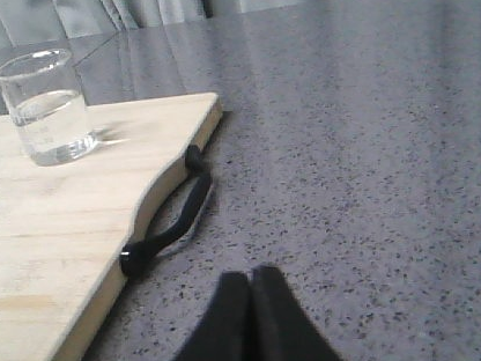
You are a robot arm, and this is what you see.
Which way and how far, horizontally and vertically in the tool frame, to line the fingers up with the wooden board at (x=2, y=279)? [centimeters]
10.9 cm left / 6.7 cm down
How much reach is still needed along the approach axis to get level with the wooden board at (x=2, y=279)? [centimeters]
11.8 cm
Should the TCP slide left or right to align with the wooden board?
Left
